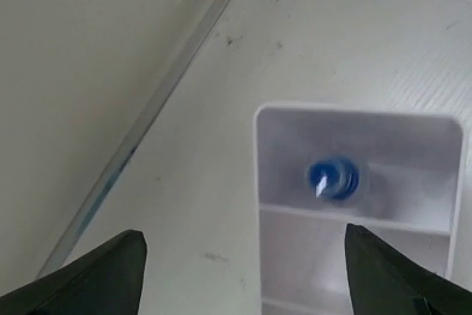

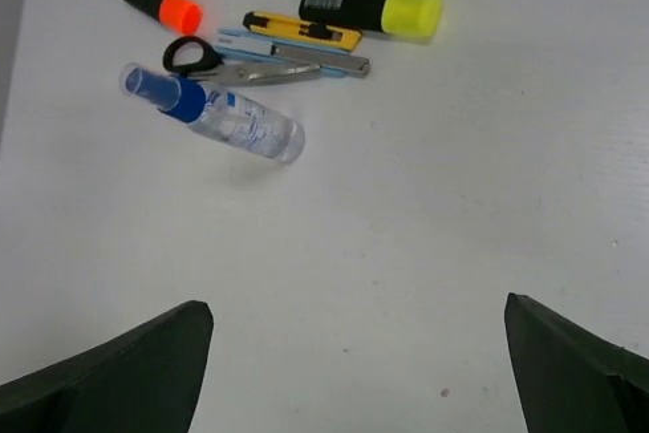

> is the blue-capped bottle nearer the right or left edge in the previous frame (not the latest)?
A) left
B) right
B)
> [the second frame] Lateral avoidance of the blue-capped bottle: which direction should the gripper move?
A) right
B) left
A)
